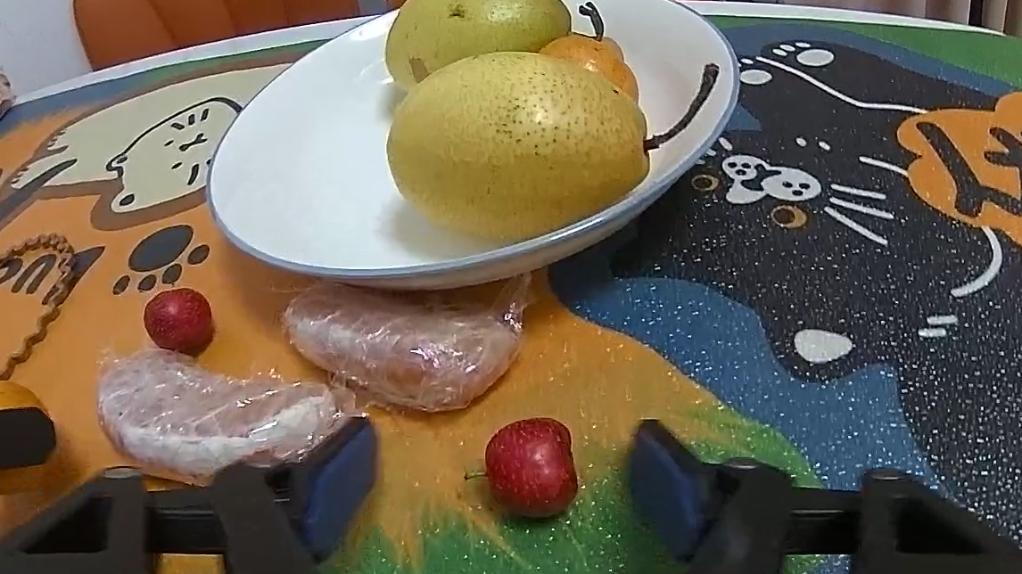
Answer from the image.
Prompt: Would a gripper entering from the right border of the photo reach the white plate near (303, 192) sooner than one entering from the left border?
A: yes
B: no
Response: B

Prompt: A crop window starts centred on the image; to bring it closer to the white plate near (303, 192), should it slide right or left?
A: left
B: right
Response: A

